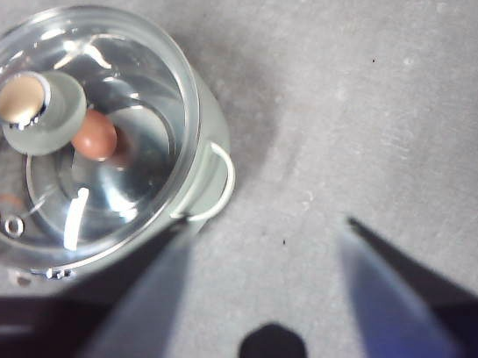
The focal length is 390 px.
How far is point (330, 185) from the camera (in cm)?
43.8
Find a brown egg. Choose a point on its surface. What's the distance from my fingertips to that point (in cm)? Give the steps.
Where the fingertips would meet: pixel (266, 222), depth ≈ 13.4 cm
Brown egg: pixel (95, 137), depth ≈ 38.5 cm
Forward = object depth - fingertip depth = 38.5 - 13.4 = 25.1 cm
Right of the fingertips ≈ -16.6 cm
Down from the fingertips ≈ -3.5 cm
Distance = √(forward² + right² + down²) = √(25.1² + (-16.6)² + (-3.5)²) = 30.3 cm
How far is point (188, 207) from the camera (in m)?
0.332
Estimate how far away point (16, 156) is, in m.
0.395
